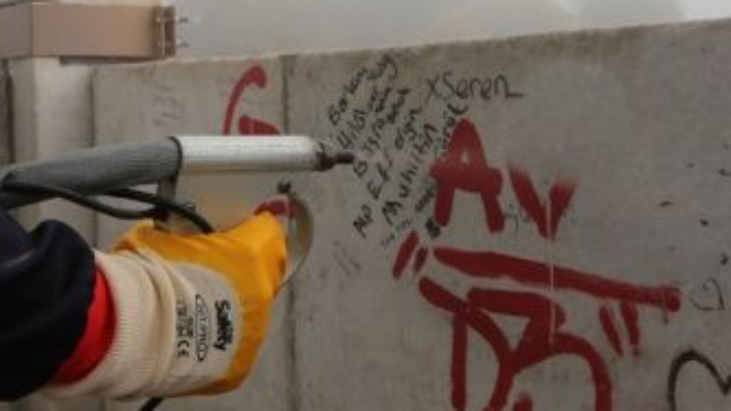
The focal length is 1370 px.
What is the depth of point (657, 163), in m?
1.466
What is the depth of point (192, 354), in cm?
101.2
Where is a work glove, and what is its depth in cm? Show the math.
Location: (185, 310)
Opposite edges: (55, 394), (279, 227)
Apparent size = √((279 − 55)² + (394 − 227)²) = 279 px
Actual size ≈ 21.1 cm
Distance = focal length × actual size ÷ apparent size = 1370 × 21.1 ÷ 279 = 103.6 cm
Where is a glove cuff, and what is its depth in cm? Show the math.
Location: (130, 332)
Opposite edges: (115, 398), (145, 262)
Apparent size = √((145 − 115)² + (398 − 262)²) = 139 px
Actual size ≈ 10.0 cm
Distance = focal length × actual size ÷ apparent size = 1370 × 10.0 ÷ 139 = 98.6 cm
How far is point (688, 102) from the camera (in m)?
1.432
